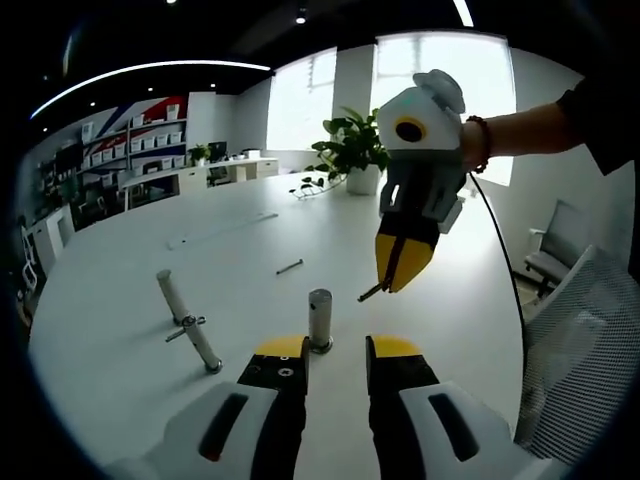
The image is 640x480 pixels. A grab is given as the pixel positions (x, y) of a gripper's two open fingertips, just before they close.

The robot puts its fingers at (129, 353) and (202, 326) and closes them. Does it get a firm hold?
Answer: No

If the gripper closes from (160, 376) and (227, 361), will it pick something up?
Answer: No

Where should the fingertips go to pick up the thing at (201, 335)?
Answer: [[152, 359], [235, 332]]

